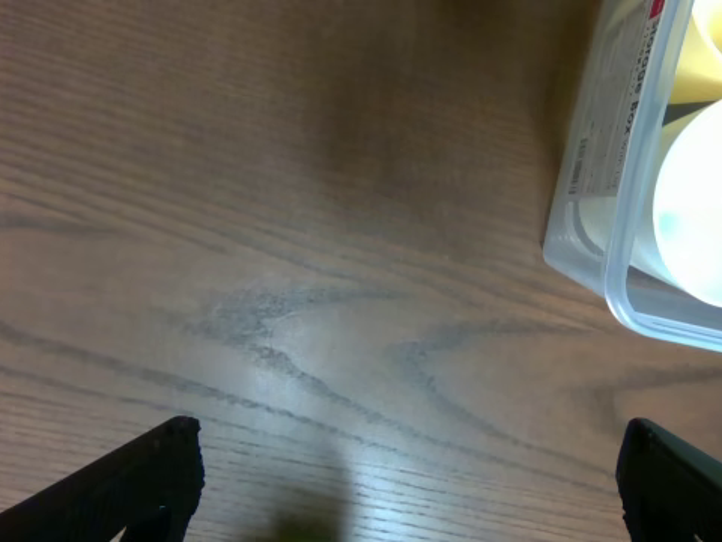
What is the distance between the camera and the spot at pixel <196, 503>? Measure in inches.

3.9 in

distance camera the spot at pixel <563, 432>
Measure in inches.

10.6 in

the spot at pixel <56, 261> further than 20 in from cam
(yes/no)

No

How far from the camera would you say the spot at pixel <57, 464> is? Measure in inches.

10.6 in

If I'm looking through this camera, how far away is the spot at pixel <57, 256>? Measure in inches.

10.0 in

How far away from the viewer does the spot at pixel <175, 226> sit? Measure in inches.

9.9 in

